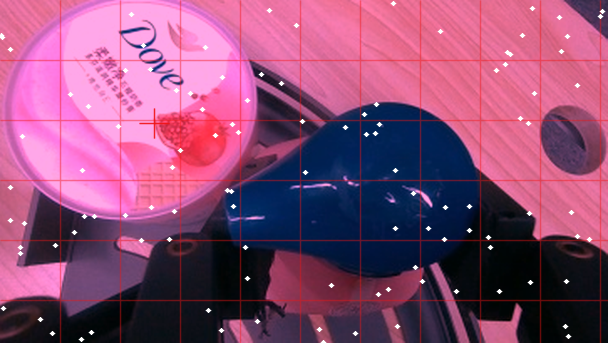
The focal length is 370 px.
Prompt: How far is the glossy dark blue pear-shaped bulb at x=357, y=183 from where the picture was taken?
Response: 2.8 inches

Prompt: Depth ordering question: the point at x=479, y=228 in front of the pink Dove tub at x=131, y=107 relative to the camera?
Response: Yep

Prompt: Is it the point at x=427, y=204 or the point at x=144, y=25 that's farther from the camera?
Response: The point at x=144, y=25

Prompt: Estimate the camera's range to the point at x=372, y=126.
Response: 3.0 inches

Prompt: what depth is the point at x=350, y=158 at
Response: 2.9 inches

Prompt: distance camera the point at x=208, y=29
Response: 6.1 inches

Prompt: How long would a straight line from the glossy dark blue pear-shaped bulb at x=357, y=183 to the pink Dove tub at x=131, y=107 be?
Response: 4.4 inches

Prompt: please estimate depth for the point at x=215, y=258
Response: 2.8 inches

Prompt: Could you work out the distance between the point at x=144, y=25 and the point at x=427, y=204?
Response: 5.5 inches

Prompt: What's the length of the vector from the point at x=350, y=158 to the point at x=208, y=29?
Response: 4.4 inches

